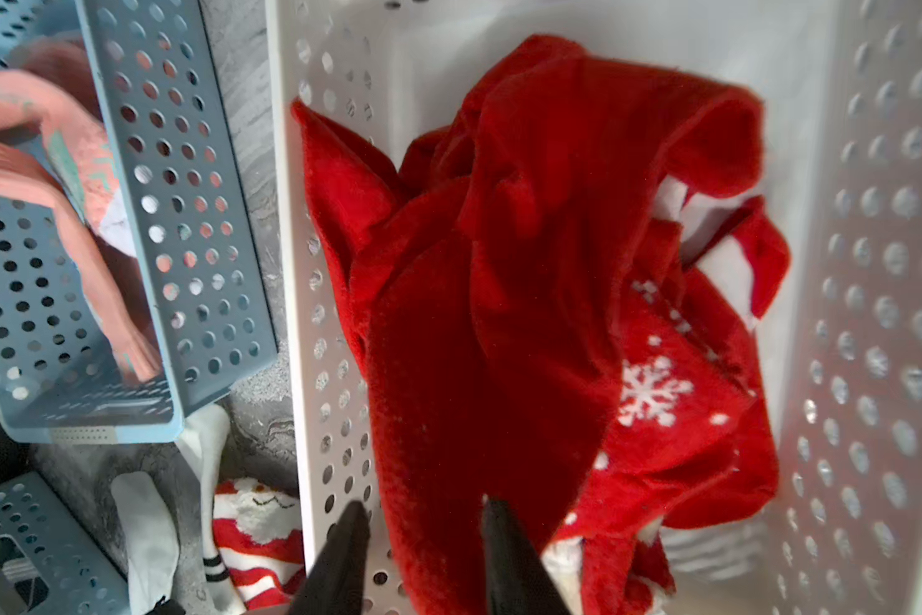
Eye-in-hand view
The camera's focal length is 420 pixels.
<question>You're looking through the wrist camera. How would you move to aim straight at the white basket at pixel (x=917, y=245), in centimeters?</question>
<answer>13.2 cm right / 4.6 cm up.</answer>
<question>You're looking through the wrist camera. How would you move to aim straight at the red sock at pixel (x=496, y=308), in centimeters?</question>
<answer>1.9 cm right / 2.5 cm up.</answer>
<question>what's the forward distance to the white basket at pixel (x=917, y=245) from the fingertips along the tool axis
[centimeters]</question>
<answer>4.5 cm.</answer>
<question>Along the direction of approach, how far does the red sock at pixel (x=496, y=308) lie ahead of the tips, in centimeters?</question>
<answer>5.0 cm.</answer>
